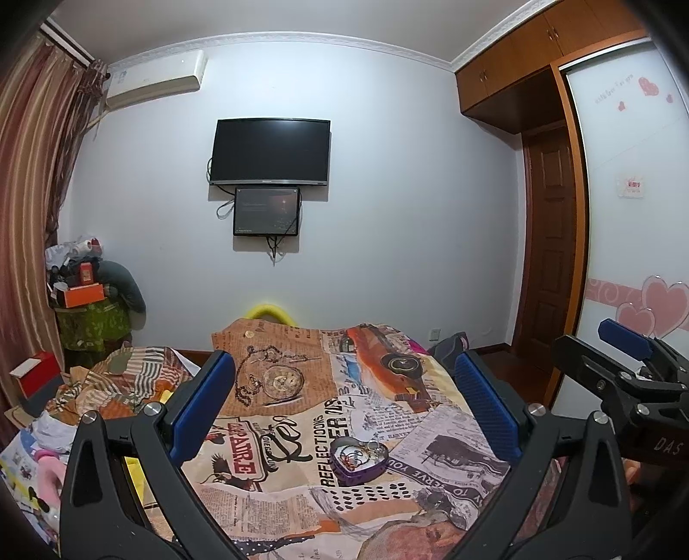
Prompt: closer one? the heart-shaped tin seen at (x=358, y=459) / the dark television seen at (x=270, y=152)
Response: Comparing the heart-shaped tin seen at (x=358, y=459) with the dark television seen at (x=270, y=152), the nearer to the camera is the heart-shaped tin.

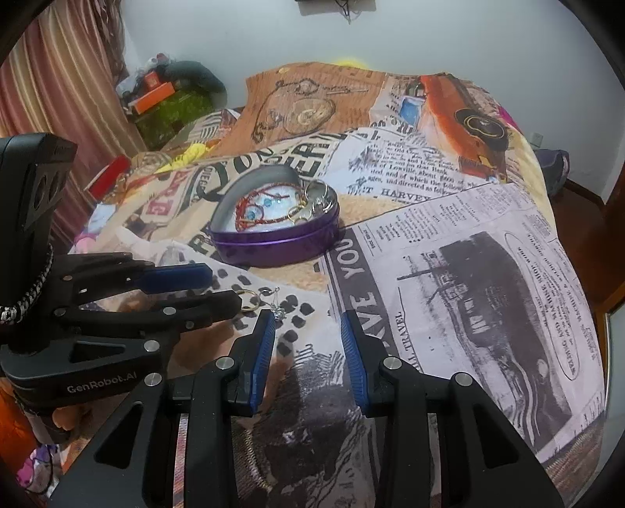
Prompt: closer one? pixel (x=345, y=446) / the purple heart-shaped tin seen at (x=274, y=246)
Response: Comparing pixel (x=345, y=446) with the purple heart-shaped tin seen at (x=274, y=246), the nearer to the camera is pixel (x=345, y=446).

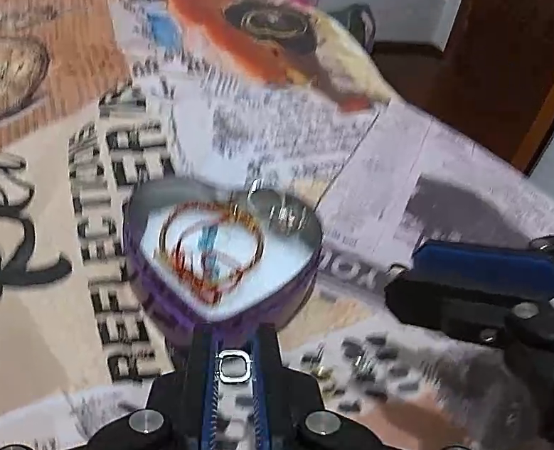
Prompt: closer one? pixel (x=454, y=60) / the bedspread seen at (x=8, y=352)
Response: Comparing pixel (x=454, y=60) with the bedspread seen at (x=8, y=352), the nearer to the camera is the bedspread seen at (x=8, y=352).

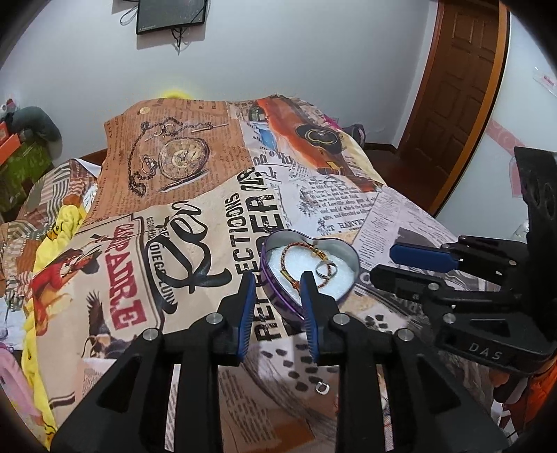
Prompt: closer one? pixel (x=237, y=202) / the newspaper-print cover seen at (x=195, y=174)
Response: Comparing pixel (x=237, y=202) with the newspaper-print cover seen at (x=195, y=174), the nearer to the camera is pixel (x=237, y=202).

